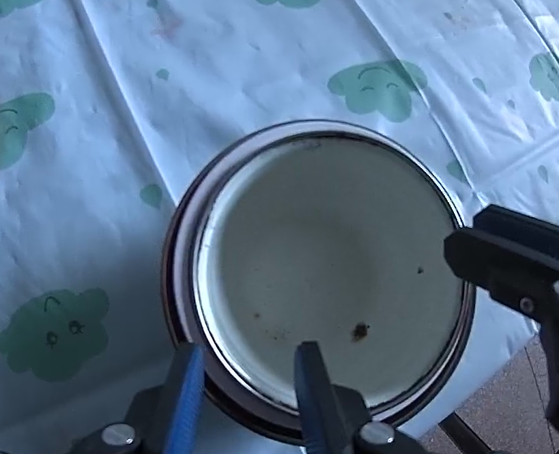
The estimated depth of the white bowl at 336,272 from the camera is 18.5 centimeters.
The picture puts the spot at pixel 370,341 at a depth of 17.3 centimeters.
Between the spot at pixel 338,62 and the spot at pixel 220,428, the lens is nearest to the spot at pixel 220,428.
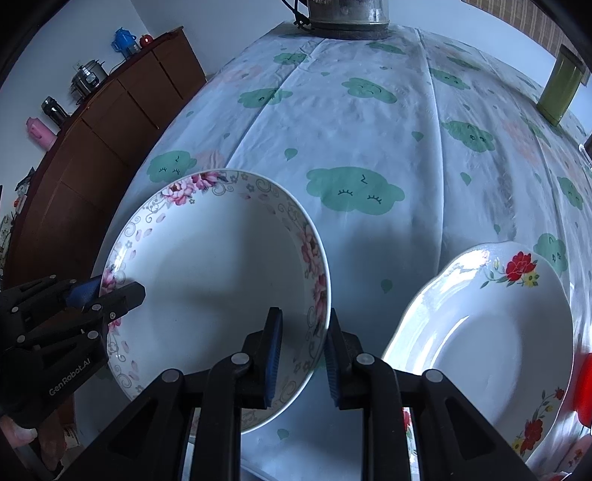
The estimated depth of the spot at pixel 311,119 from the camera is 19.9 centimeters.
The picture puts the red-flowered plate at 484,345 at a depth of 10.2 centimeters.
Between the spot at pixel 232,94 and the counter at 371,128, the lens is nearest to the counter at 371,128.
